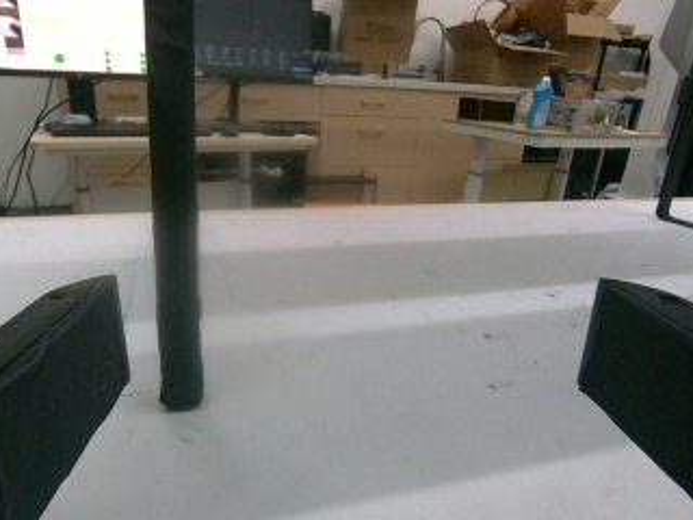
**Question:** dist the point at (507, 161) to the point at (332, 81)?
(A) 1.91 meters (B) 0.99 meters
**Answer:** (B)

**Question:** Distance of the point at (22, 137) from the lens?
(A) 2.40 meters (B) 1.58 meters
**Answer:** (A)

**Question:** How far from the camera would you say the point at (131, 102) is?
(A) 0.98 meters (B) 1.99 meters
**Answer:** (B)

